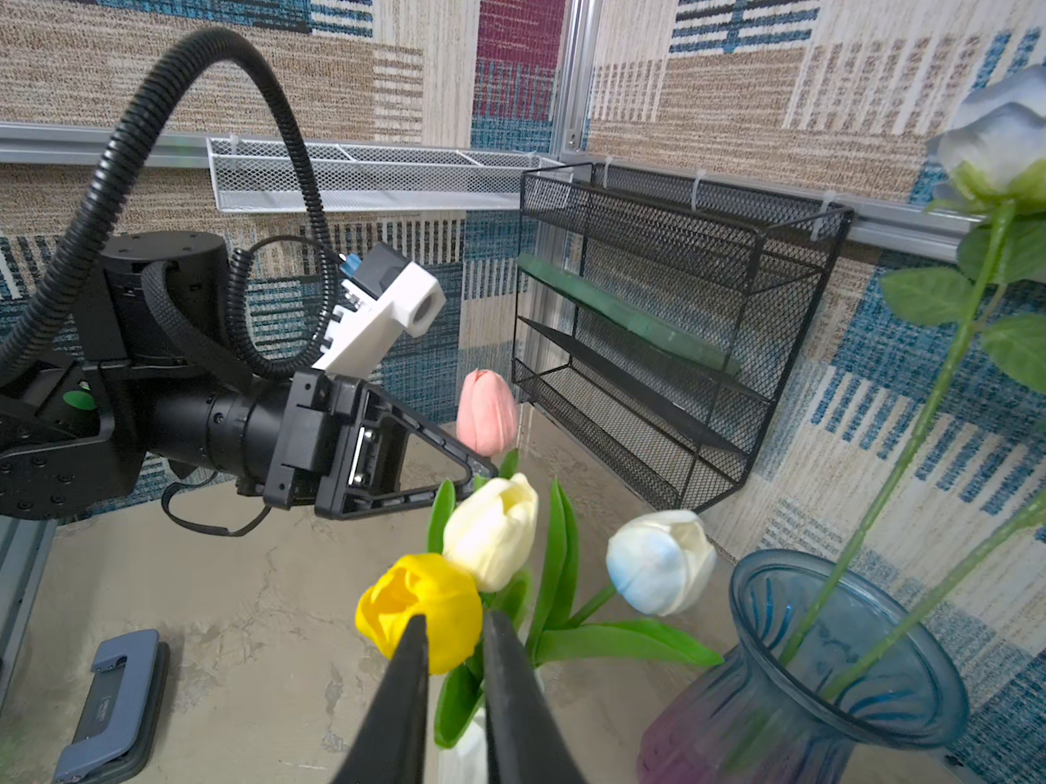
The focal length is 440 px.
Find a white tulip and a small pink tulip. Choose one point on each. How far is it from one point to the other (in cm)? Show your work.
White tulip: at (489, 533), depth ≈ 15.2 cm
Small pink tulip: at (489, 409), depth ≈ 23.2 cm
Gap in the image plane ≈ 3.7 cm
Depth gap = 23.2 − 15.2 = 8.0 cm
Total distance = √(gap in the image plane² + depth gap²) = √(3.7² + 8.0²) = 8.8 cm
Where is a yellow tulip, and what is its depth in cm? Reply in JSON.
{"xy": [441, 596], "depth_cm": 13.3}
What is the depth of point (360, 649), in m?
0.440
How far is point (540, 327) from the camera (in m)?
0.688
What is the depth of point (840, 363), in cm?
44.3
